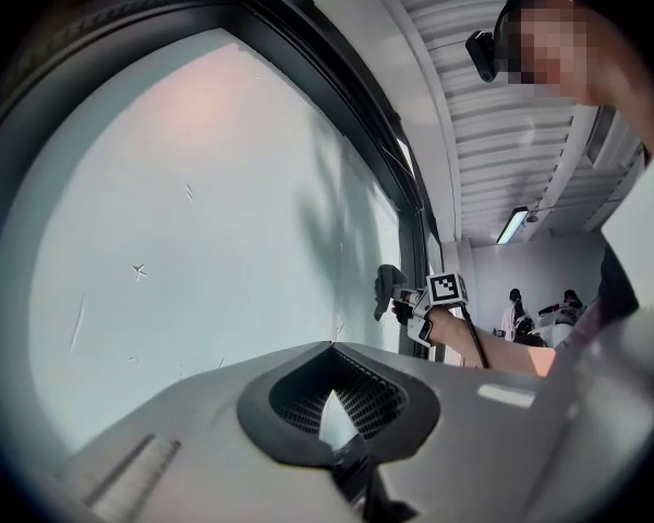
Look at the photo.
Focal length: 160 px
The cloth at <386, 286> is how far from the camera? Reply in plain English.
From the viewpoint of this photo, the cloth at <386, 286> is 15.4 in away.
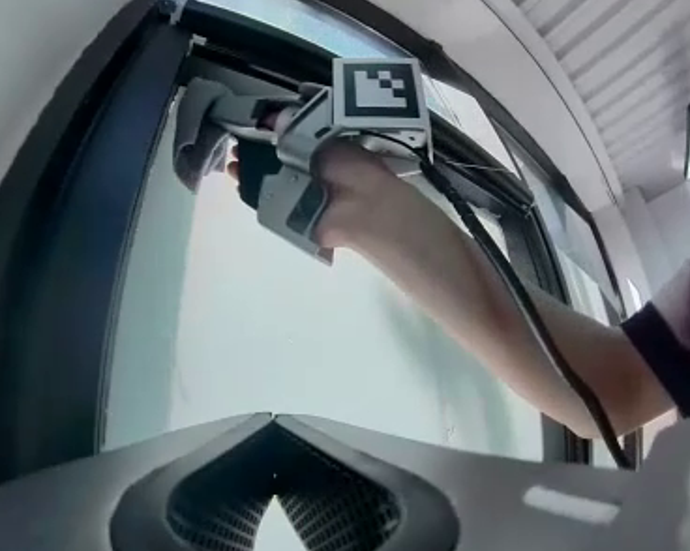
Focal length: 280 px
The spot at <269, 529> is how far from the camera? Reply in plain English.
From the viewpoint of this photo, the spot at <269, 529> is 7.9 in away.
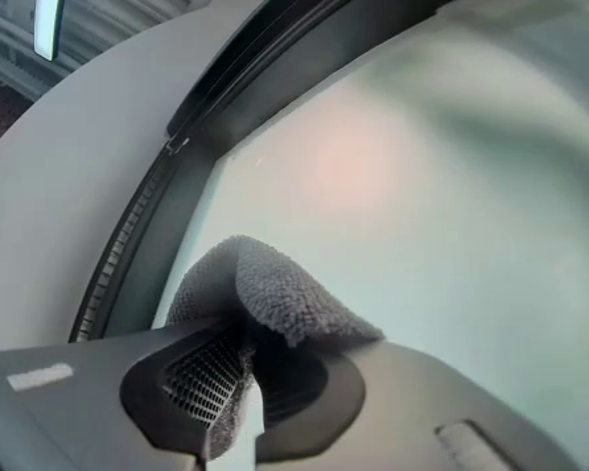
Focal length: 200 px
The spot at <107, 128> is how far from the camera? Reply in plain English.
From the viewpoint of this photo, the spot at <107, 128> is 9.5 in away.
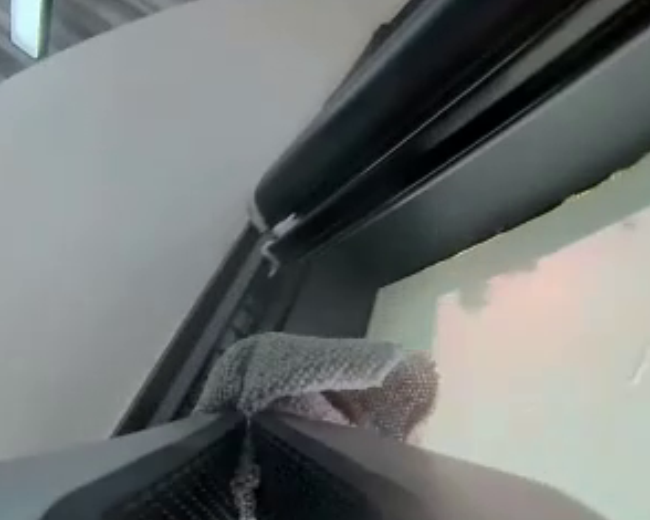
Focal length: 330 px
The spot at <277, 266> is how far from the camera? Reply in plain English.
From the viewpoint of this photo, the spot at <277, 266> is 7.7 in away.
